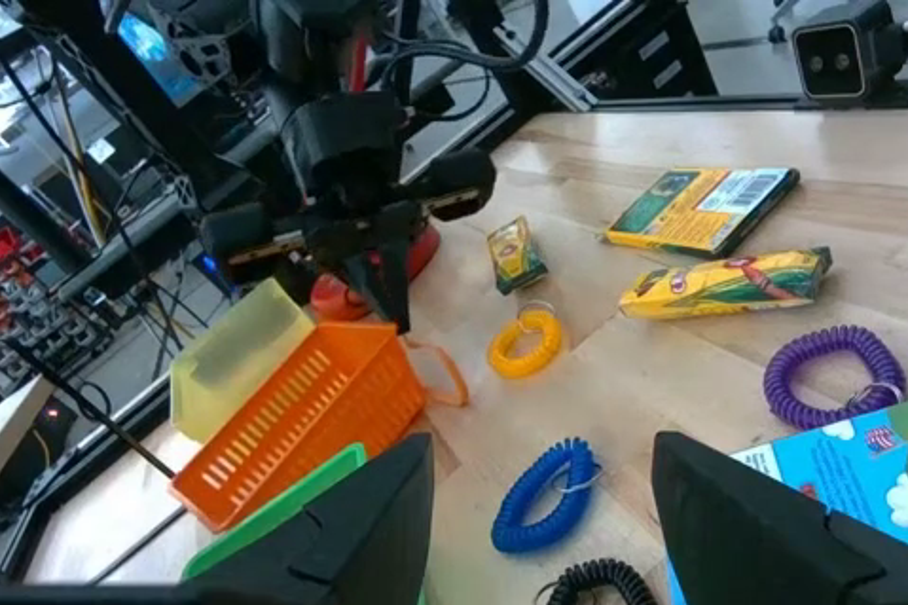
Input: To drag the black coil near (605, 571) away from the centre of the photo, which way should it be pulled, left or right?
Output: right
Input: Mirror this picture across its horizontal midline: is the black coil near (605, 571) now right or left of centre?
Output: right
